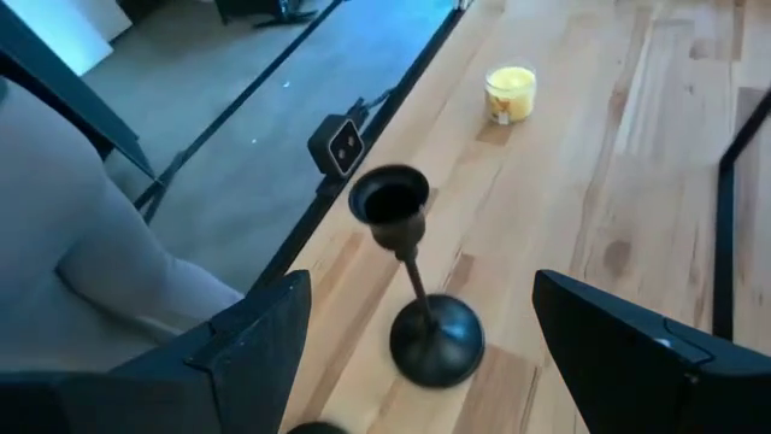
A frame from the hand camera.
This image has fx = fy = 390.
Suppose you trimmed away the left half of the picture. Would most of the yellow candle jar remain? Yes
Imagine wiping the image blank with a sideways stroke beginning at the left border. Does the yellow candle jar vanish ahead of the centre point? No
